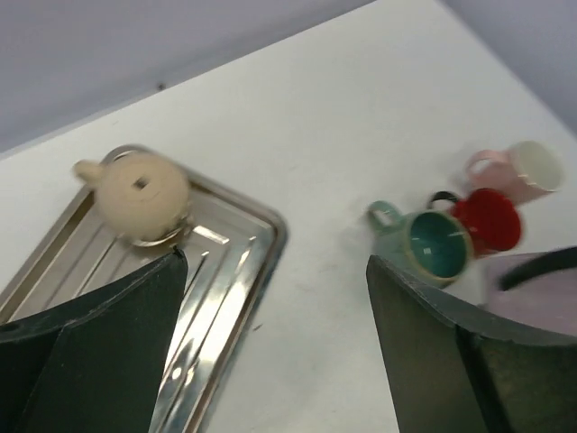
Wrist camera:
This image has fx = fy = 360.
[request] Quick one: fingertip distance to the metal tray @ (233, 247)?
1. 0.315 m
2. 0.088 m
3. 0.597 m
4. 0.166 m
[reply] 1
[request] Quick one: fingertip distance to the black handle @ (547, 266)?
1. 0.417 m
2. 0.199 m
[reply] 2
